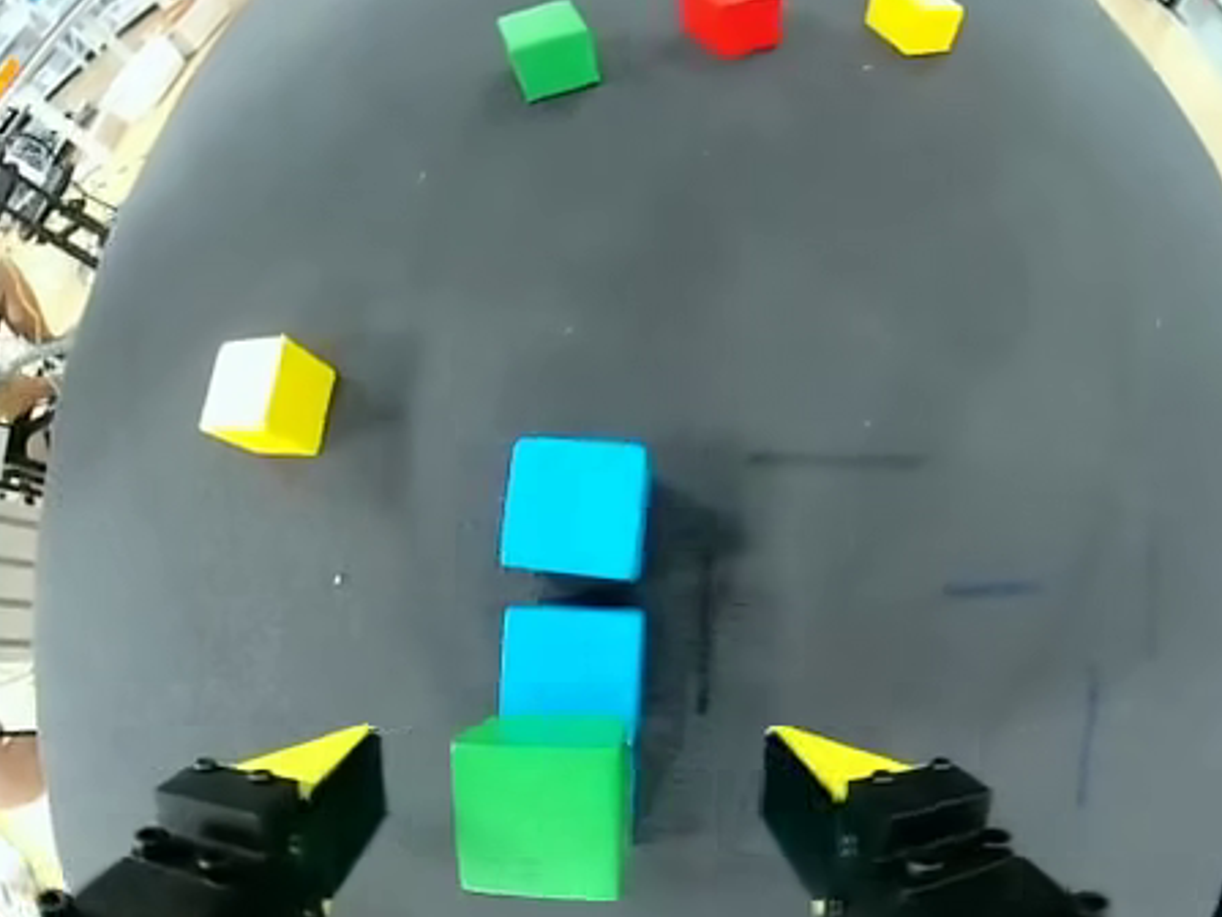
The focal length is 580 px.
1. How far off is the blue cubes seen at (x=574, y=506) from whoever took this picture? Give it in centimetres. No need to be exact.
13 centimetres
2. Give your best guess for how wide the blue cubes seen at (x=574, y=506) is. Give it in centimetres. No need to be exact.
3 centimetres
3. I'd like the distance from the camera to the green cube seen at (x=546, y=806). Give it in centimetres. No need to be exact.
9 centimetres
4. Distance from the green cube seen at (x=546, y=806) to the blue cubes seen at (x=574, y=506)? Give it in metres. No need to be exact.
0.06 metres
